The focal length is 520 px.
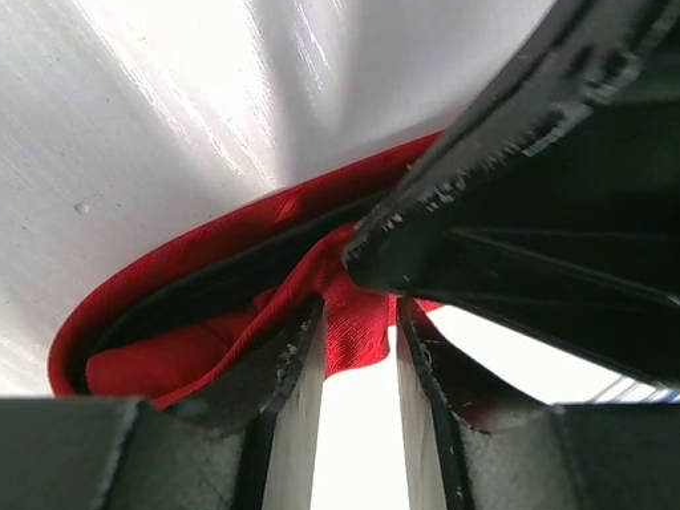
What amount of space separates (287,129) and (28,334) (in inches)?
3.17

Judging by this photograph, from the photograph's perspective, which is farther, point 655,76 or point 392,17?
point 392,17

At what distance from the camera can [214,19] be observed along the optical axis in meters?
0.106

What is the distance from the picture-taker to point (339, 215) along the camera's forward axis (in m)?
0.132

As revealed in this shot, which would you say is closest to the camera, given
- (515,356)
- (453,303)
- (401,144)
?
(453,303)

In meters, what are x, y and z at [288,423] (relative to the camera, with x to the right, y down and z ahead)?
(-0.008, 0.025, 0.078)

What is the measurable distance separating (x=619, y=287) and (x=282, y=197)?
7.8 cm

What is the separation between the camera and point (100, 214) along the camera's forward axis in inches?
4.68

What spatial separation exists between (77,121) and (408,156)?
0.079m

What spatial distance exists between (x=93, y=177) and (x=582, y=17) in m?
0.100

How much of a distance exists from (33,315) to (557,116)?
12.2 cm

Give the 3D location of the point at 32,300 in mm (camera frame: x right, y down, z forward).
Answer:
(-73, 11, 123)

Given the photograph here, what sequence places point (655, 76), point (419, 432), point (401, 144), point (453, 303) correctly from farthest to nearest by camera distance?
point (401, 144) > point (453, 303) > point (419, 432) > point (655, 76)

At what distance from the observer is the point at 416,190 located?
0.100 meters

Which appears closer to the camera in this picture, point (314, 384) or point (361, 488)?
point (314, 384)

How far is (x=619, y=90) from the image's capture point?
0.225ft

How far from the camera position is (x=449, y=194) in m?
0.095

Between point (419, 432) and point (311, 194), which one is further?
point (311, 194)

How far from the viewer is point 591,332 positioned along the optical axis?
96mm

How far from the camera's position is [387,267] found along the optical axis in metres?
0.114

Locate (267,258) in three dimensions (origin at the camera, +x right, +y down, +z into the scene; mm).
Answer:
(-18, 1, 129)

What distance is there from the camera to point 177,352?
12.1cm

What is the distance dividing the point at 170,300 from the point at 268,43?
0.064 meters
